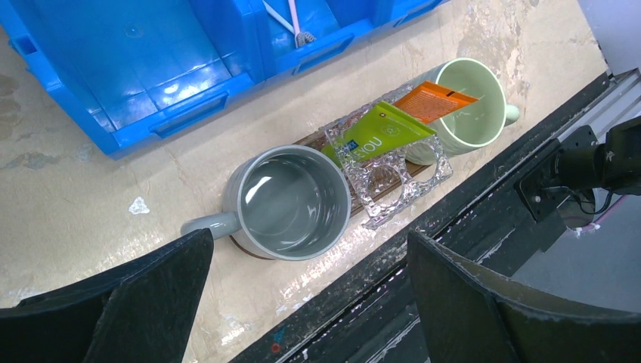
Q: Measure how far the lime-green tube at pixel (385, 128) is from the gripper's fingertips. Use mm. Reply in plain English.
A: From the fingertips, the distance to the lime-green tube at pixel (385, 128) comes to 116mm.
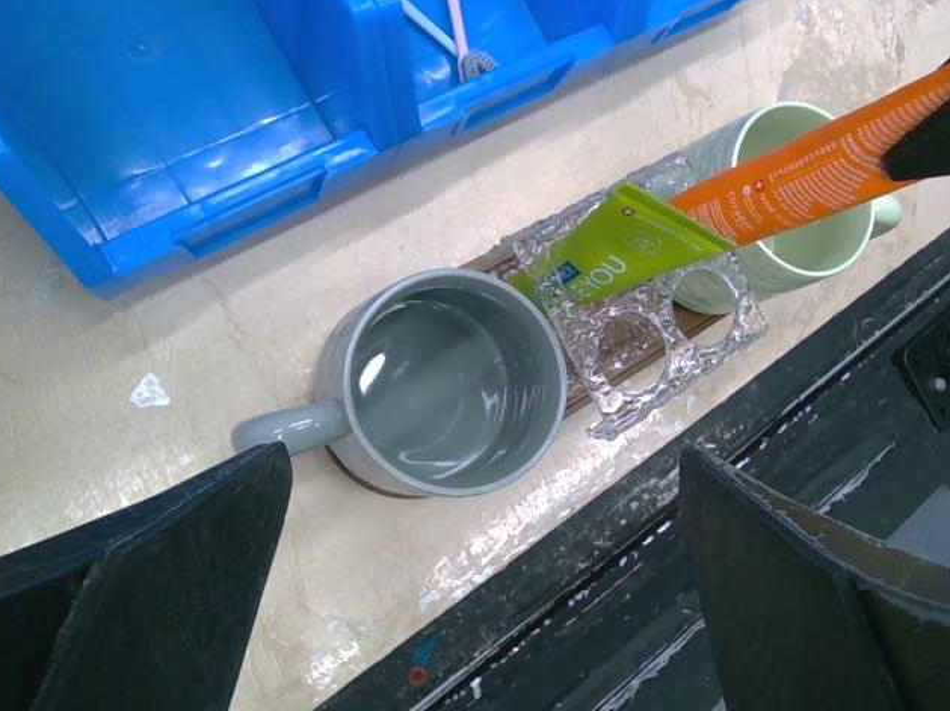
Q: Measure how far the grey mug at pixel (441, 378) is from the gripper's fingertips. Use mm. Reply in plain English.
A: From the fingertips, the distance to the grey mug at pixel (441, 378) comes to 186mm.
